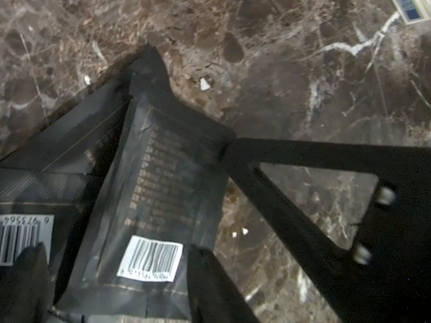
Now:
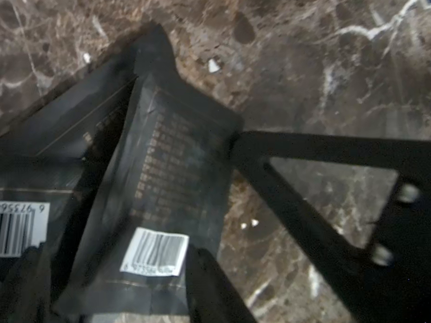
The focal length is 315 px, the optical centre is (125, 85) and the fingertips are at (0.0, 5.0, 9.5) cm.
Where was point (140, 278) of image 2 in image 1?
[136, 283]
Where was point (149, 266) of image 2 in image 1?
[145, 272]
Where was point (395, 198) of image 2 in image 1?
[374, 200]
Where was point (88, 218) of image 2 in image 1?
[86, 228]
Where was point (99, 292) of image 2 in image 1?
[97, 294]
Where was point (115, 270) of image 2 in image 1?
[112, 274]
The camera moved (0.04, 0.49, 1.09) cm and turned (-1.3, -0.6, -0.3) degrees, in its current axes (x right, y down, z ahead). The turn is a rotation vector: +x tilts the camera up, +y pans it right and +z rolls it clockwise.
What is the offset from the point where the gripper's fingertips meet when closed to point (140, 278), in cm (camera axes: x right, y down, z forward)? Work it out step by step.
In image 1: (136, 283)
Lens distortion: small
Corrected for the turn = (136, 283) rotated by (1.3, 0.6, 0.3) degrees = (138, 273)
Shift in y = 273 − 278 = -5 px, too small to triangulate
Depth ≈ 12.2 cm
Right of the camera ≈ 0.6 cm
Down from the camera ≈ 7.0 cm
Offset = (right, down, depth) − fingertips = (0.6, 7.0, 12.2) − (0.0, 5.0, 9.5) = (0.6, 2.0, 2.7) cm
Between the fingers? no
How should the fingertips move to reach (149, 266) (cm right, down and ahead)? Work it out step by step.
In image 1: (145, 272)
Lens distortion: small
Corrected for the turn = (145, 272) rotated by (1.3, 0.6, 0.3) degrees = (147, 263)
Shift in y = 263 − 266 = -3 px, too small to triangulate
Depth ≈ 12.4 cm
Right of the camera ≈ 1.0 cm
Down from the camera ≈ 6.7 cm
Offset = (right, down, depth) − fingertips = (1.0, 6.7, 12.4) − (0.0, 5.0, 9.5) = (1.0, 1.7, 2.9) cm
Between the fingers? no
